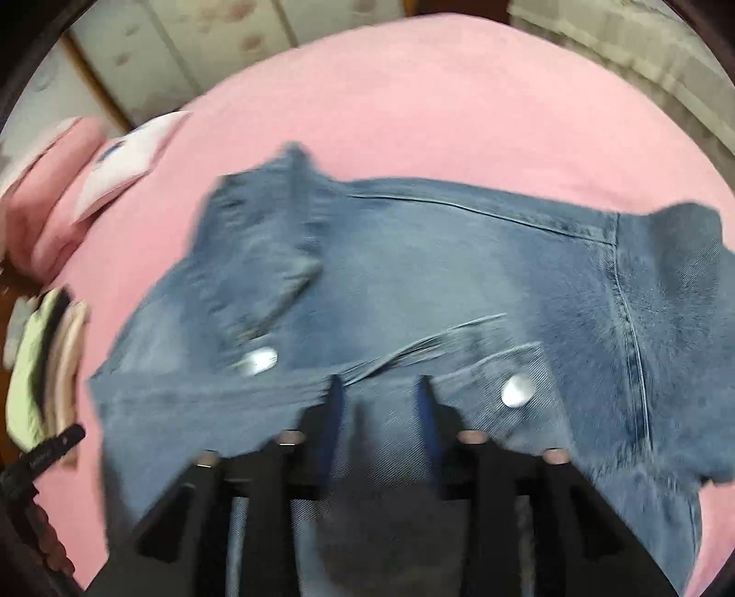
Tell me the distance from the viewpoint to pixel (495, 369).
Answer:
approx. 14.6 centimetres
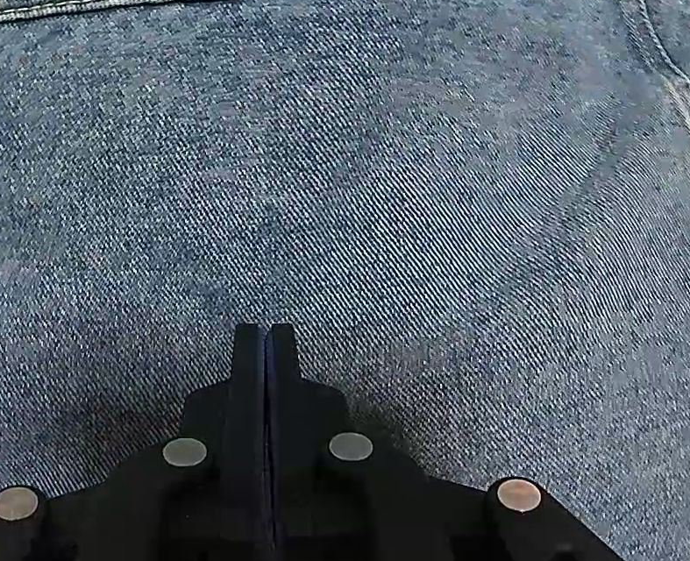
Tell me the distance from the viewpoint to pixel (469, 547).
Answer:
approx. 7.4 centimetres
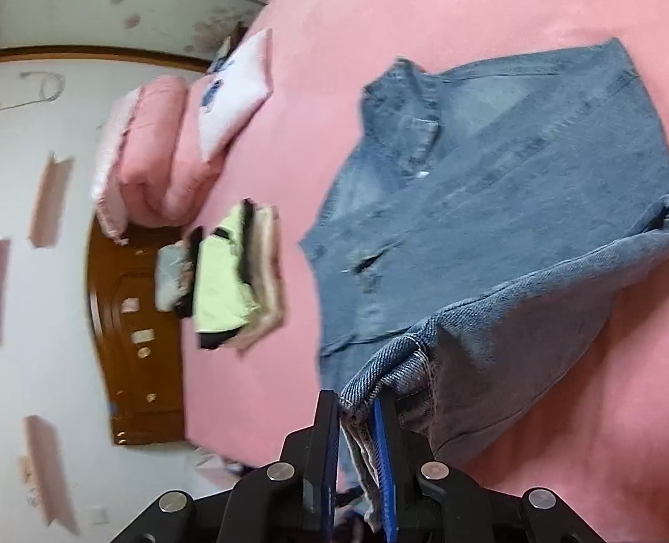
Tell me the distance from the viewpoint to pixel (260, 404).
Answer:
approx. 103.2 centimetres
